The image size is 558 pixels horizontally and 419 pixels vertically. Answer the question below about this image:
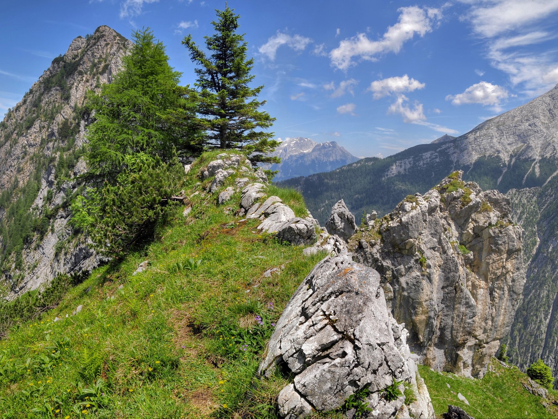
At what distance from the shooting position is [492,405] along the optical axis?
24985 millimetres

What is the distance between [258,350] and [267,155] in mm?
20681

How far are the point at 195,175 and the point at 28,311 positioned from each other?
10643mm

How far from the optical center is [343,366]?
3.77 m

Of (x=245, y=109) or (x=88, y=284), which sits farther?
(x=245, y=109)

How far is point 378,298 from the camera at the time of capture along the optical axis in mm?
4728

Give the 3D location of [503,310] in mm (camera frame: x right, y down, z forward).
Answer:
(35114, 15773, 45010)

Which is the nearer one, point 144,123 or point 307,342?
point 307,342

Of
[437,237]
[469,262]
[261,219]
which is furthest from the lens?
[469,262]

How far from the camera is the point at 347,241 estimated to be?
33.7 metres

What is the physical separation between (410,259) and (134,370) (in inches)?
1348

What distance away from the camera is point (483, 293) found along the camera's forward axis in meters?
44.3

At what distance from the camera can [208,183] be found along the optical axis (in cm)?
1632

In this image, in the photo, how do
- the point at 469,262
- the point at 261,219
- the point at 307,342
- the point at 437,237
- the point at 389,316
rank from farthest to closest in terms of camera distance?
the point at 469,262
the point at 437,237
the point at 261,219
the point at 389,316
the point at 307,342

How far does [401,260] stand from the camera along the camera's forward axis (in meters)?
34.0

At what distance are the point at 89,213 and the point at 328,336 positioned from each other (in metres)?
19.1

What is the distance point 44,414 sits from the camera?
15.3 feet

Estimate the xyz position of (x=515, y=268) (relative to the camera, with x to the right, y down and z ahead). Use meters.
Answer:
(37.54, 9.36, 45.73)

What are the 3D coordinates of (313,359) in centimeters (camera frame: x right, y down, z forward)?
(48, 211, 400)

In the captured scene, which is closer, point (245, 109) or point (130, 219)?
point (130, 219)

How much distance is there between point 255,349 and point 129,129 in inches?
734

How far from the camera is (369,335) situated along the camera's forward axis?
4.01 meters

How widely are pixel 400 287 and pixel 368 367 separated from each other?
112 feet
